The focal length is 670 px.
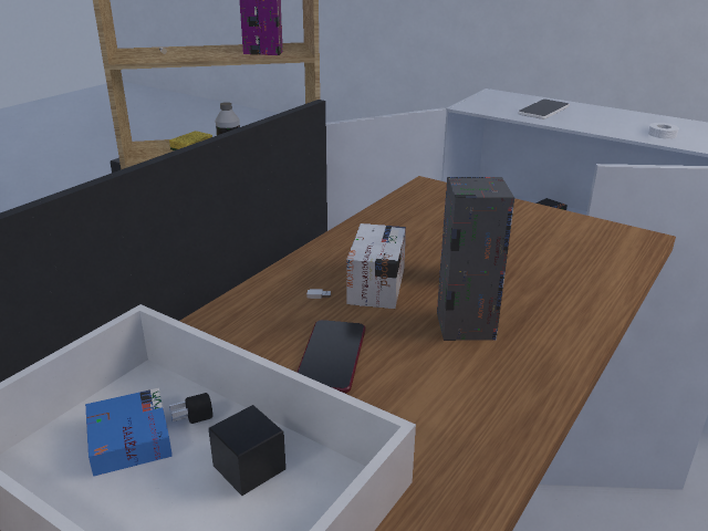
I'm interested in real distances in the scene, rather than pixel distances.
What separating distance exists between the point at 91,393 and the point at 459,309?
0.45 metres

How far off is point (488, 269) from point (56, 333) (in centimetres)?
68.0

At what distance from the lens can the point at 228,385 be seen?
0.76 m

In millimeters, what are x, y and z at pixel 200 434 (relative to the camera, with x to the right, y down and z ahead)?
(-164, 181, 722)

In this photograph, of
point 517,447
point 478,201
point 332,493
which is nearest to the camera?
point 332,493

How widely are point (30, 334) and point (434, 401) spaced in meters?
0.63

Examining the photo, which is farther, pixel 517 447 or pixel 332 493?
pixel 517 447

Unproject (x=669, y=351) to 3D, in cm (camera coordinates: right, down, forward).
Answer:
(73.5, 19.9, 156.8)

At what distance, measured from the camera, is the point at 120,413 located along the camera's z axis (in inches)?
27.96

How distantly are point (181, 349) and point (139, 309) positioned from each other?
7.5 cm

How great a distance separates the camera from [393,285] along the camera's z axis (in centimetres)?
93.3

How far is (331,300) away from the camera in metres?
0.97

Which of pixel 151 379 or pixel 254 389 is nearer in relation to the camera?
pixel 254 389

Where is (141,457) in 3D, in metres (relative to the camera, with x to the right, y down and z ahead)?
(-0.214, 0.193, 0.679)

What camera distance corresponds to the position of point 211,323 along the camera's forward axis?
91.6 centimetres

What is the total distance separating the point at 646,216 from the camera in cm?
141.0

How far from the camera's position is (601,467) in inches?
68.87

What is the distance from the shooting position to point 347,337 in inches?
34.37

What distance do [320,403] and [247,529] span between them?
0.14 meters

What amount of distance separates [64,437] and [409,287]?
50.8cm

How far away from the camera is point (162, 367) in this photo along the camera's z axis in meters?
0.82

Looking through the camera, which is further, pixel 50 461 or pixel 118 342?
pixel 118 342

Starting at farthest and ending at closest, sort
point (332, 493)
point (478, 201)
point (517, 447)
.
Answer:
point (478, 201), point (517, 447), point (332, 493)
